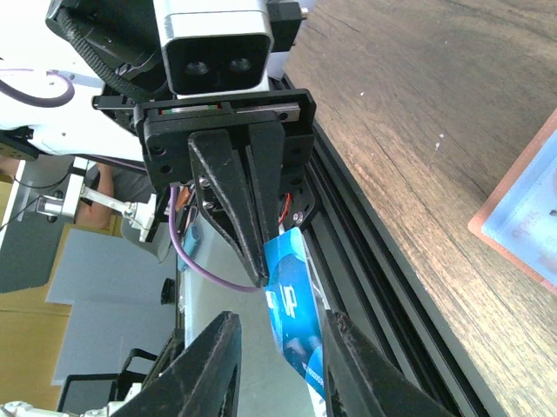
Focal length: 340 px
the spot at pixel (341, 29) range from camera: 0.475 meters
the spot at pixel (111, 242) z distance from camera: 3.398 meters
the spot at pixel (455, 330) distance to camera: 0.236 meters
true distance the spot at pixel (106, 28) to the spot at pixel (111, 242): 3.592 meters
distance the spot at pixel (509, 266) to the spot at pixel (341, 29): 0.392 meters
